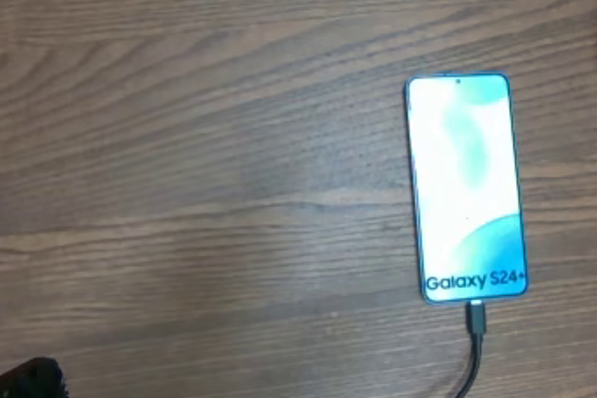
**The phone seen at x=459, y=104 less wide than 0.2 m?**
Yes

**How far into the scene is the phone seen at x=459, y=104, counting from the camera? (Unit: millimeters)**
402 mm

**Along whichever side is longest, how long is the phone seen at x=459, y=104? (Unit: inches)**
6.1 in

